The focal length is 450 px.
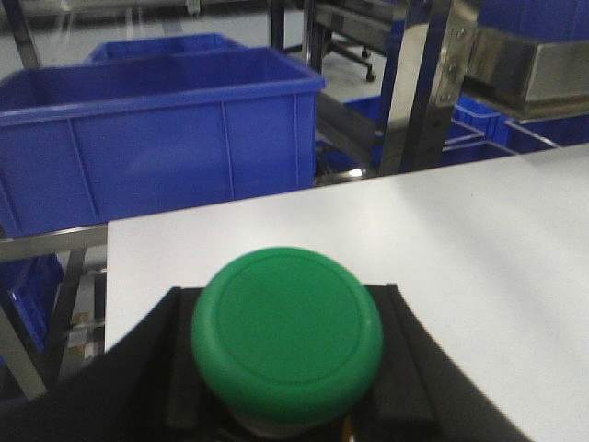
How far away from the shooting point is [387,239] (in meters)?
0.55

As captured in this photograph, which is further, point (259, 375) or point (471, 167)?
point (471, 167)

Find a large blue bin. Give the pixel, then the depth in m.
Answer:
(156,138), 0.602 m

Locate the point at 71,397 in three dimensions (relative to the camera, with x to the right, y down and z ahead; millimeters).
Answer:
(-33, 31, 71)

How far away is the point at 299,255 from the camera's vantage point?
0.10 m

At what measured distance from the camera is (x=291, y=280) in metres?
0.10

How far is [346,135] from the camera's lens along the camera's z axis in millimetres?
916

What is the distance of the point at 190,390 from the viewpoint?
8.9 centimetres

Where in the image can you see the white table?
[442,239]

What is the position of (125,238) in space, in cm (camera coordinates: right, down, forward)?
(-18.6, 4.5, 54.4)

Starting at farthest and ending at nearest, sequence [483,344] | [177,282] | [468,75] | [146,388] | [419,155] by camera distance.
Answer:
[419,155], [468,75], [177,282], [483,344], [146,388]

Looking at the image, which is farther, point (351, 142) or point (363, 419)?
point (351, 142)

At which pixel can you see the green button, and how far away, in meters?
(287,331), 0.087 meters

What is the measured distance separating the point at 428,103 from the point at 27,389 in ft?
2.81

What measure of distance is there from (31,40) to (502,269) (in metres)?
1.14

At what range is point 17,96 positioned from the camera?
74.4 centimetres

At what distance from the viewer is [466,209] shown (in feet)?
1.94

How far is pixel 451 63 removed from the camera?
68.7 centimetres

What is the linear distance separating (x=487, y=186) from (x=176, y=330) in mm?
614

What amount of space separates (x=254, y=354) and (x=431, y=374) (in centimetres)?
3.2
